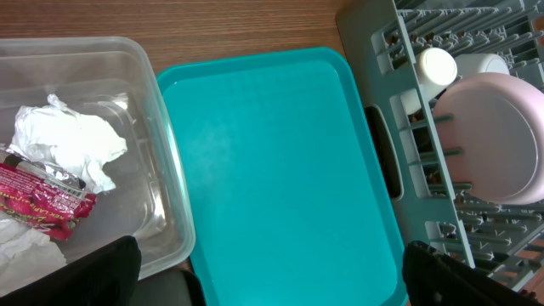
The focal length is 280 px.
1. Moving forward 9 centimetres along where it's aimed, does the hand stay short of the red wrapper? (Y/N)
Y
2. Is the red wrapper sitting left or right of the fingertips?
left
